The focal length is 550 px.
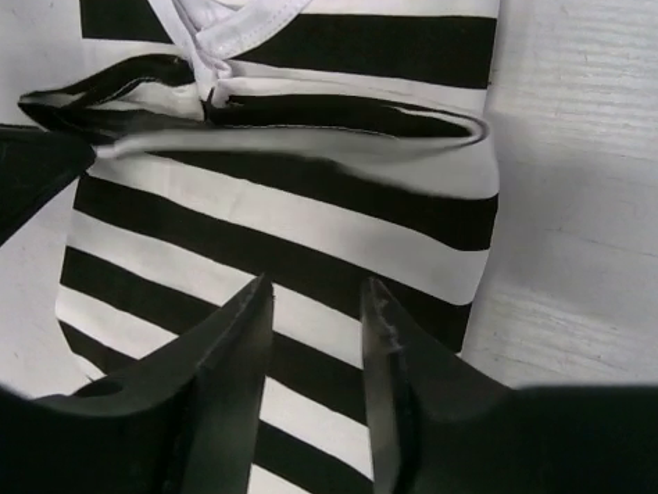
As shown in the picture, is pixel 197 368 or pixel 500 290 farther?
pixel 500 290

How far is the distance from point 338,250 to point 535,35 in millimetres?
94

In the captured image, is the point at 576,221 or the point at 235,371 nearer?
the point at 235,371

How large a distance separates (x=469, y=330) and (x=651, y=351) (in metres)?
0.055

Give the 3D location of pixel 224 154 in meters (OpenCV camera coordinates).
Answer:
(-0.041, -0.036, 0.213)

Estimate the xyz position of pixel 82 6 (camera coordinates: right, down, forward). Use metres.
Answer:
(-0.118, -0.115, 0.257)

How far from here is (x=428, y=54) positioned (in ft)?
0.553

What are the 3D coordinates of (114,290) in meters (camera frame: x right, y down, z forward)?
(-0.105, 0.021, 0.269)

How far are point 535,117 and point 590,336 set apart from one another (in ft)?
0.226

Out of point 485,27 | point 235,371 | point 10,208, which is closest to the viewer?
point 235,371

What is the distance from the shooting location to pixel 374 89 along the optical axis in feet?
0.599

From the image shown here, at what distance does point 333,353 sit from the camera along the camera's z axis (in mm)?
210

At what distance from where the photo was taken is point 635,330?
0.516 feet

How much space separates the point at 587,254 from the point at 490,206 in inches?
1.25

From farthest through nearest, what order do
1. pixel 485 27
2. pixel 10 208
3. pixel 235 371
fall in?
1. pixel 10 208
2. pixel 485 27
3. pixel 235 371

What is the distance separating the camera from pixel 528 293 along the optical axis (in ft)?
0.566

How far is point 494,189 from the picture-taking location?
16.5 centimetres

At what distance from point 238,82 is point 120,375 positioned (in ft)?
0.490

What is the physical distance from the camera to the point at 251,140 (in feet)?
0.665

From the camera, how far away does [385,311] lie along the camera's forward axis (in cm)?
11.6

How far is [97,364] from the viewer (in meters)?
0.283

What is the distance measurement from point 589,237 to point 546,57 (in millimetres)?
54

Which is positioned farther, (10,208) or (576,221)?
(10,208)
